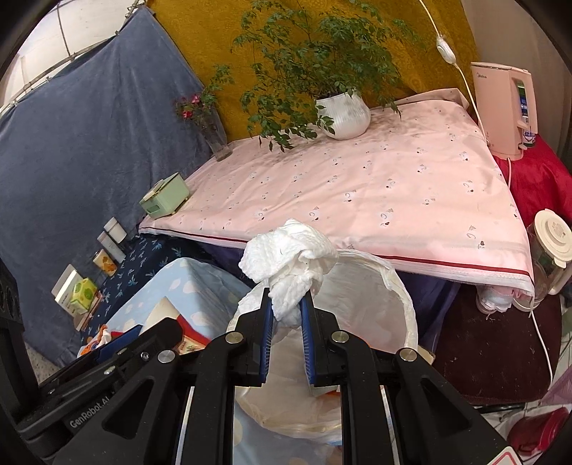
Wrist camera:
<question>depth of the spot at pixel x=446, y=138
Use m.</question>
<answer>about 0.38 m</answer>
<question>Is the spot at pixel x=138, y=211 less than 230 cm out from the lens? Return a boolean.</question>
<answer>true</answer>
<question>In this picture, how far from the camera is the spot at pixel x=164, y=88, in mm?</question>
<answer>about 868 mm</answer>
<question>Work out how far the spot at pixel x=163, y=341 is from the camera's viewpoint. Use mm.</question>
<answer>about 114 mm</answer>
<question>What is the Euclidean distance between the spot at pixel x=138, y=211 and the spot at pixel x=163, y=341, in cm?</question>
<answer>about 117 cm</answer>
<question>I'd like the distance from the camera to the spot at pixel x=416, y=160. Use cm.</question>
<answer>about 37 cm</answer>
